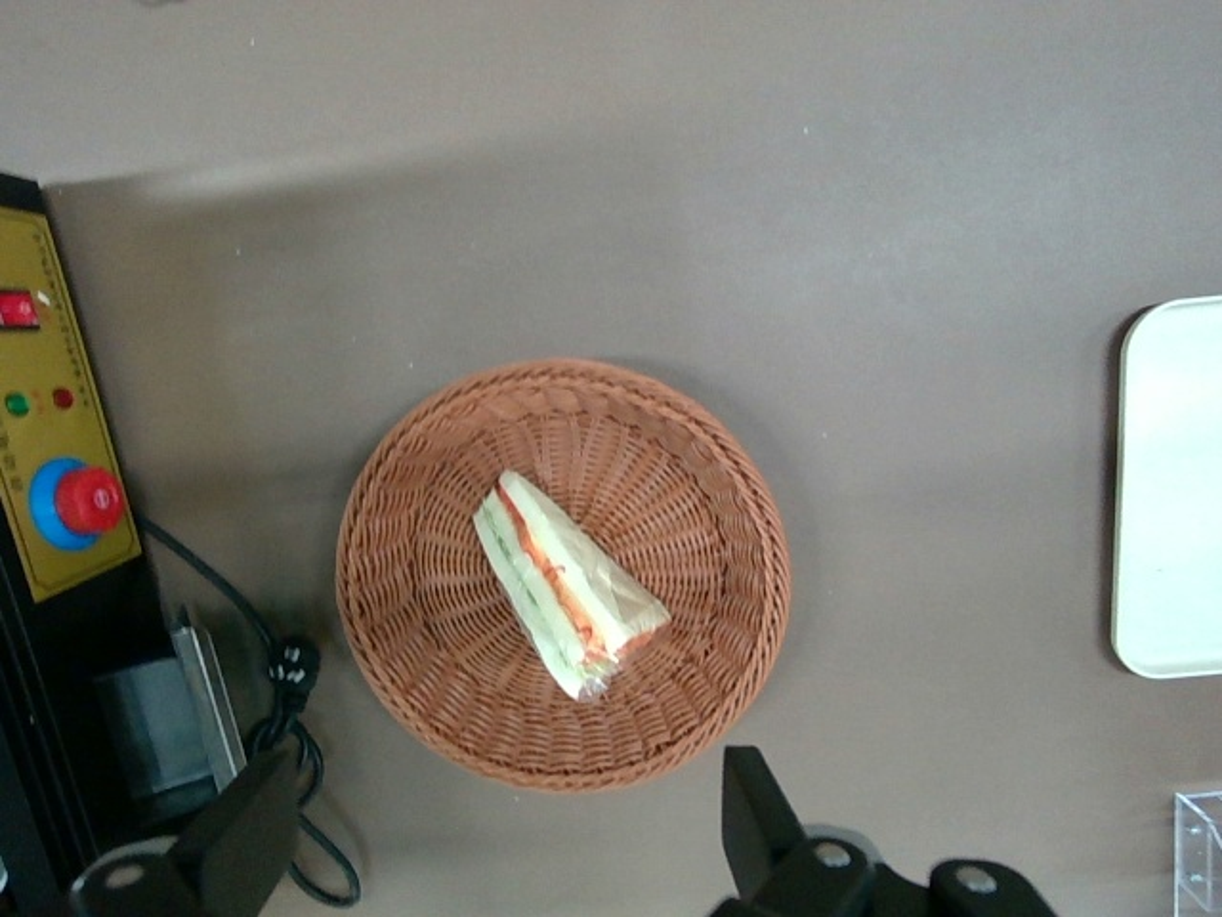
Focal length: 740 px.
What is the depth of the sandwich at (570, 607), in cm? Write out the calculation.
True size ≈ 13.9 cm
Edge pixels: (474, 517), (626, 659)
Size in the image = √((626 − 474)² + (659 − 517)²) = 208 px
Distance = focal length × true size ÷ size in the image = 740 × 13.9 ÷ 208 = 49.5 cm
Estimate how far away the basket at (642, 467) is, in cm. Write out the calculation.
True size ≈ 29.3 cm
Edge pixels: (348, 503), (777, 647)
Size in the image = √((777 − 348)² + (647 − 503)²) = 453 px
Distance = focal length × true size ÷ size in the image = 740 × 29.3 ÷ 453 = 47.9 cm
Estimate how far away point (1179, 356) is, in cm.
48.7
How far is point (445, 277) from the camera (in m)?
0.50
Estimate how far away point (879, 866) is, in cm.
10.4
